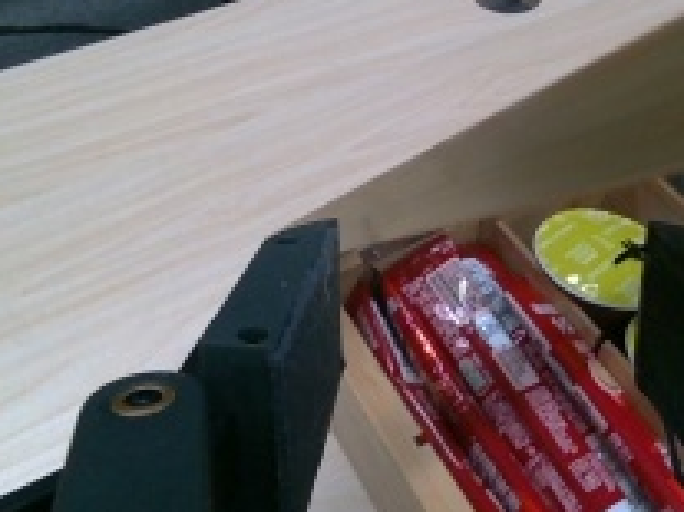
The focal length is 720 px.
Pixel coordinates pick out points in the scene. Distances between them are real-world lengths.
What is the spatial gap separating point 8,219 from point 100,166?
0.05 m

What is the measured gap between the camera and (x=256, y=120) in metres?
0.42

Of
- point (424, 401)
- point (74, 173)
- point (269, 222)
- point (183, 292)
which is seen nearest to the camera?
point (424, 401)

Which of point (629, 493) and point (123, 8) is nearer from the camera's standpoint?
point (629, 493)

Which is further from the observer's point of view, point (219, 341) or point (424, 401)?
point (424, 401)

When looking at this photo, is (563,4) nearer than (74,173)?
No

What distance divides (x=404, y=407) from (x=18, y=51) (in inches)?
61.87

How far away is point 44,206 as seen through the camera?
15.23 inches

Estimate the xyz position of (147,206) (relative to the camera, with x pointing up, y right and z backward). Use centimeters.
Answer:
(2.6, -9.8, -38.2)

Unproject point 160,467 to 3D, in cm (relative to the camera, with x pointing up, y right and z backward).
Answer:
(-1.8, -1.5, -6.4)

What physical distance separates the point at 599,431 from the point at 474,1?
360mm

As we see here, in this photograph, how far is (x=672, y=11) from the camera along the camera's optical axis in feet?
1.55

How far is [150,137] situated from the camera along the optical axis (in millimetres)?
417

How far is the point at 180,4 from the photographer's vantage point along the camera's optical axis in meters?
1.64

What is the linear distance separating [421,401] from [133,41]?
1.133 feet

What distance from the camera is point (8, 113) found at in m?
0.44

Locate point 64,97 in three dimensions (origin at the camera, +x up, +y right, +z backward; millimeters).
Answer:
(93, -161, -442)

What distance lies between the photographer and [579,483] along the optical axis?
0.674ft

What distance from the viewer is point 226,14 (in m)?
0.49

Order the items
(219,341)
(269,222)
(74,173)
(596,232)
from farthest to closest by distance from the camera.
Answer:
(74,173)
(269,222)
(596,232)
(219,341)

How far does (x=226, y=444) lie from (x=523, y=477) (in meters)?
0.15

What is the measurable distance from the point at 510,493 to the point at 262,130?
0.27 meters

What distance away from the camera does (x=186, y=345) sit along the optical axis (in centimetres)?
32.7
